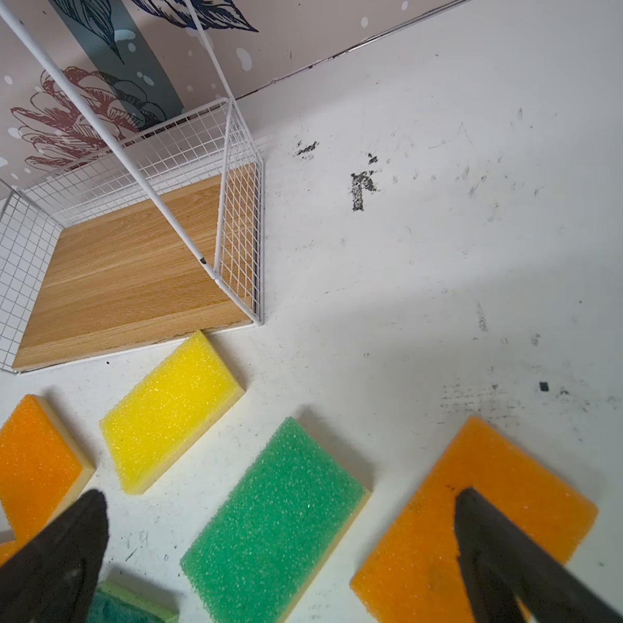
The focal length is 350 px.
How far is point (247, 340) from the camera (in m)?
0.311
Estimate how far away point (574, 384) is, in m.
0.215
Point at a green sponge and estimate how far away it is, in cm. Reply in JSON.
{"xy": [253, 561], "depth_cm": 21.7}
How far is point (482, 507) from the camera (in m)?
0.084
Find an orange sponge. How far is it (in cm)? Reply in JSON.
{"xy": [38, 468], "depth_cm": 31.2}
